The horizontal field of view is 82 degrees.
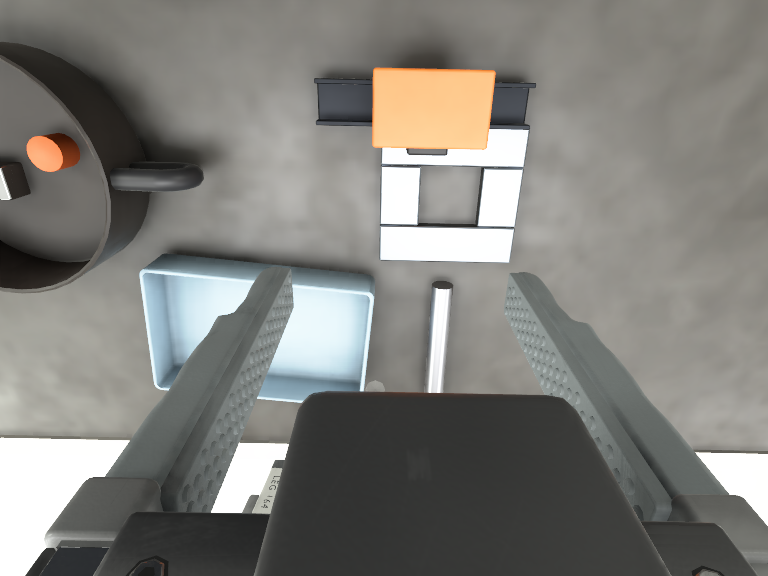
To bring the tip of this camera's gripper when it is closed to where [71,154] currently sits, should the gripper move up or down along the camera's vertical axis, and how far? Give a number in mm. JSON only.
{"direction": "up", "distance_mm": 119}

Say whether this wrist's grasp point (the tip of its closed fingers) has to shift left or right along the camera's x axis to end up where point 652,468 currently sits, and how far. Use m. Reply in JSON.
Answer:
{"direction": "right", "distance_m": 0.044}

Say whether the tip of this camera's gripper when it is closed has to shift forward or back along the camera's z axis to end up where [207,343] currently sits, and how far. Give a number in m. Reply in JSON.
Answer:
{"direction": "back", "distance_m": 0.053}

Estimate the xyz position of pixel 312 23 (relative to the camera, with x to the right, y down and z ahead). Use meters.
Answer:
(-0.059, -0.217, 0.363)

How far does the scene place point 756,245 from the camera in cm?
44.2

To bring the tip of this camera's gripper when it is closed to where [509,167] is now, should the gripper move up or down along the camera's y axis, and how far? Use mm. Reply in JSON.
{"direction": "up", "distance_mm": 110}

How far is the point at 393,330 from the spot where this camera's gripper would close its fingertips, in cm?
32.2

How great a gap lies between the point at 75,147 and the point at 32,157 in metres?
0.034

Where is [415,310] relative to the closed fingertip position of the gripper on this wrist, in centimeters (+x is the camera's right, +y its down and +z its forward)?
(2.8, 2.3, 30.8)

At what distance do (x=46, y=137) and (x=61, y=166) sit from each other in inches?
0.97

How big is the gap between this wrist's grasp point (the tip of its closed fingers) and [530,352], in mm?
54

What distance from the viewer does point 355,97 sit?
1.239ft

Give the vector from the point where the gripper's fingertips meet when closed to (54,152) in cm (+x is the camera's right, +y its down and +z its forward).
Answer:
(-28.7, -11.6, 21.0)

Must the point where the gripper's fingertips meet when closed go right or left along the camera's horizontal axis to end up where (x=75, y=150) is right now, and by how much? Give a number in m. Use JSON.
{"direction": "left", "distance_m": 0.283}

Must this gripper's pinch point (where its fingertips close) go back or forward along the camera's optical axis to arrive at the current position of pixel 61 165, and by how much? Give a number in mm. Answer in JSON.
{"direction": "forward", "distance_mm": 217}

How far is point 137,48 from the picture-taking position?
0.372 meters

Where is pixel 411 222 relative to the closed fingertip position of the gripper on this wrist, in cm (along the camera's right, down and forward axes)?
(2.0, -6.3, 25.4)

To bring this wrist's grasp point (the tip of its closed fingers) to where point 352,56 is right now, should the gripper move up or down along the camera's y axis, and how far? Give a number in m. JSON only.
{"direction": "up", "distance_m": 0.196}

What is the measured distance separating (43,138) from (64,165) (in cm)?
2.5

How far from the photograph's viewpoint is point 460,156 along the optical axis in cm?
39.6
